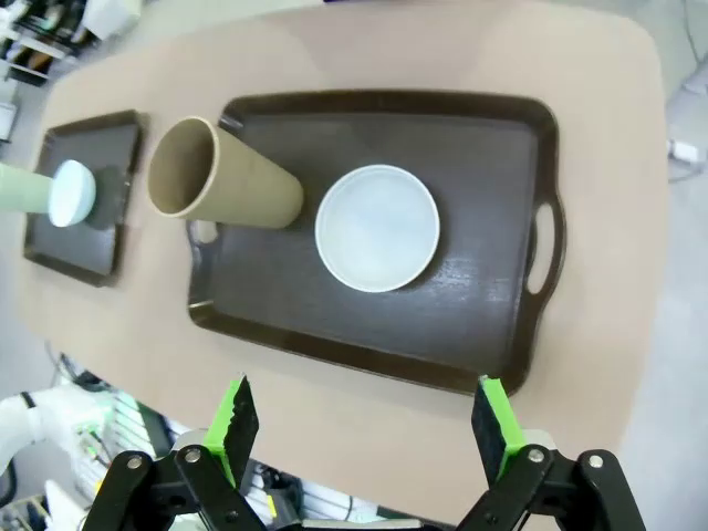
How much distance lies between the pale bluish-white bowl at (x=378, y=227) and the taupe tumbler at (x=222, y=178), point to point? Reply in plain English. -> My estimate is 15.7 centimetres.
How far back from the lens is the pale bluish-white bowl at (x=378, y=227)? Reply in plain English. -> That's 38.3 centimetres.
What is the depth value of the taupe tumbler at (x=222, y=178)? Reply in plain English. -> Approximately 29.4 centimetres.
Say the depth of the point at (x=99, y=358). Reply in plain English. -> It's roughly 57.4 centimetres from the lens.
What's the 3D distance the point at (x=513, y=370) to the point at (x=238, y=76)? Reply in plain English. -> It comes to 49.1 centimetres.
